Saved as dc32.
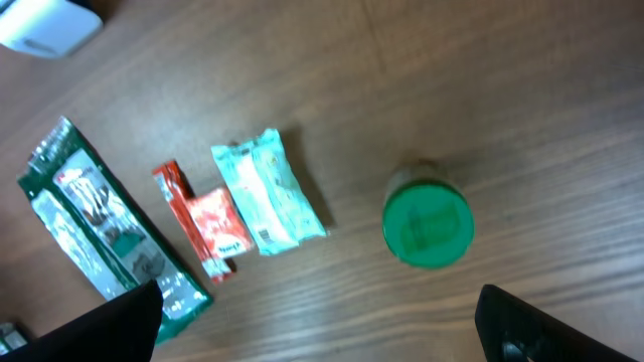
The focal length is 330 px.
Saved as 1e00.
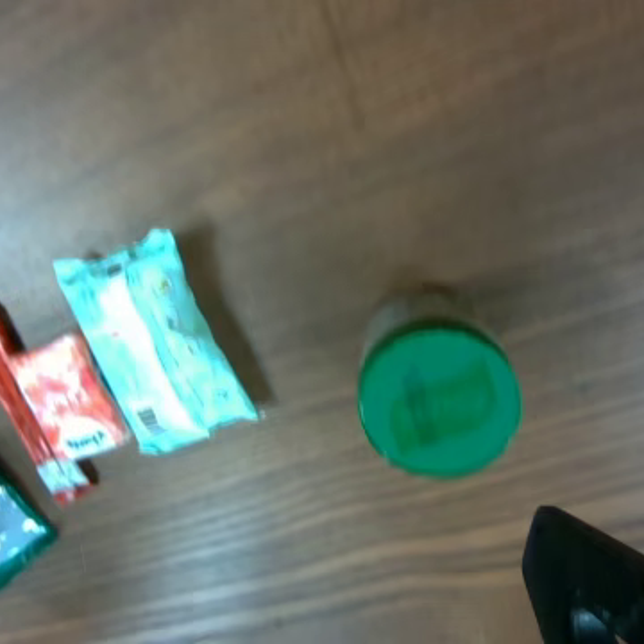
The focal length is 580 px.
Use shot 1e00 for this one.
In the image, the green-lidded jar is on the right.
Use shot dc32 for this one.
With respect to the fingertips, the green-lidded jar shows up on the right side of the frame.
